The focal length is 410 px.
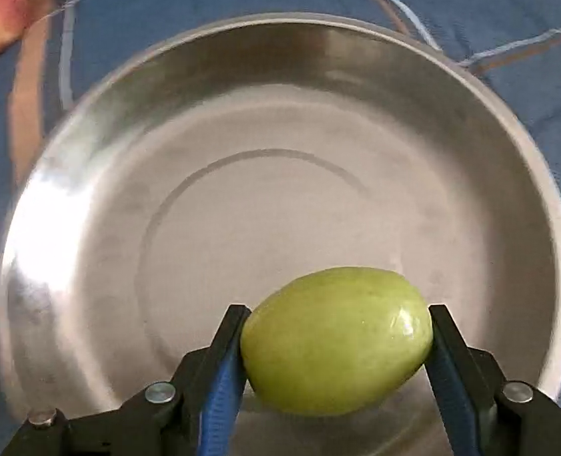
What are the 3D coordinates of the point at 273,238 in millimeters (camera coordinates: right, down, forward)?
(-3, 5, 182)

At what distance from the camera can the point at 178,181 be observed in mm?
199

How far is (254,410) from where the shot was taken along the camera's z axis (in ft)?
0.509

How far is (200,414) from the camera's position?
0.075 m

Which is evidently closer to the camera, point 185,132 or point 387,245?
point 387,245

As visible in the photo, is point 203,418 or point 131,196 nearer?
point 203,418

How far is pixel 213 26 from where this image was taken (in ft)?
0.628

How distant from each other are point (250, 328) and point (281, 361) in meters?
0.014

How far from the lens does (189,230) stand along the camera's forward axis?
189 mm

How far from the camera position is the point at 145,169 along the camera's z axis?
203 millimetres

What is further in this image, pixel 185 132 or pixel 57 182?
pixel 185 132

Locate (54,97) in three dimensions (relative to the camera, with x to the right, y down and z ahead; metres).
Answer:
(-0.151, -0.082, 0.231)

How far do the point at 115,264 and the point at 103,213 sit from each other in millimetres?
28

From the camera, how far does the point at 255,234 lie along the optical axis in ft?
0.603

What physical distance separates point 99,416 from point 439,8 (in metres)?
0.270

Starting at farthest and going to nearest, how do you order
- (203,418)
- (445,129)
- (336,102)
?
(336,102) → (445,129) → (203,418)

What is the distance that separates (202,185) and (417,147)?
0.342 feet

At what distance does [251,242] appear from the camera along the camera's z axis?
0.182 m

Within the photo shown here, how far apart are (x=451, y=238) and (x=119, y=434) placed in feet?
0.483

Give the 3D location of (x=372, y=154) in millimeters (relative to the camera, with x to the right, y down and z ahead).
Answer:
(43, -34, 187)

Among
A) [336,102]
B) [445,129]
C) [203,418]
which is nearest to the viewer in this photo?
[203,418]

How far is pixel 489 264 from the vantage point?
0.503ft
